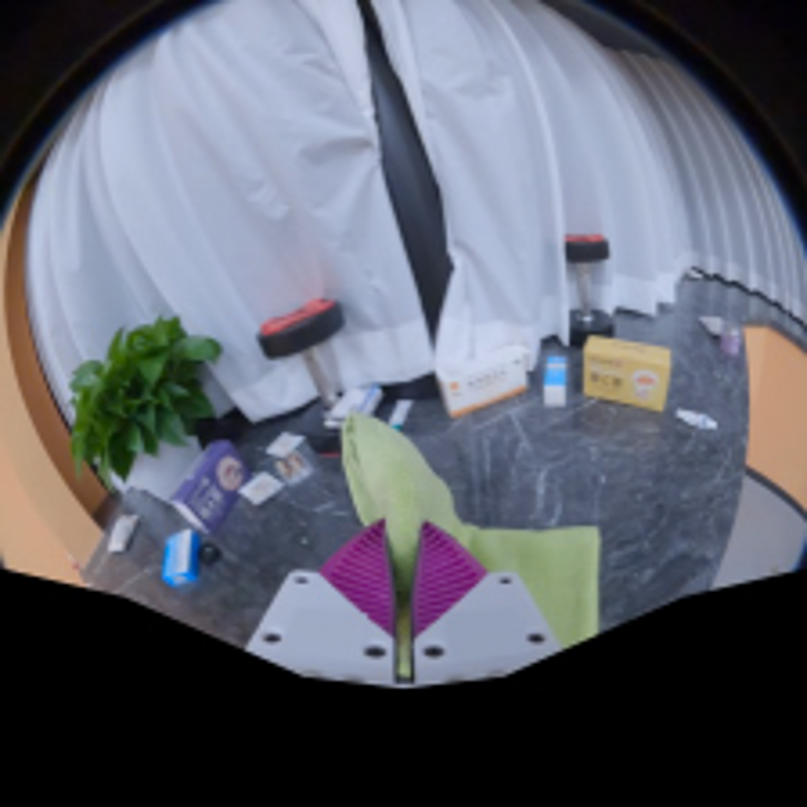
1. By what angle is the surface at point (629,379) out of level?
86 degrees.
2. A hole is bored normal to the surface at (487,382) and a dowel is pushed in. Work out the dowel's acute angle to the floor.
6 degrees.
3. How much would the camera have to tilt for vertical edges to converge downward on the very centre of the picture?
59 degrees.
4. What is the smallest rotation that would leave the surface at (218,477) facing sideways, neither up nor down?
6 degrees.
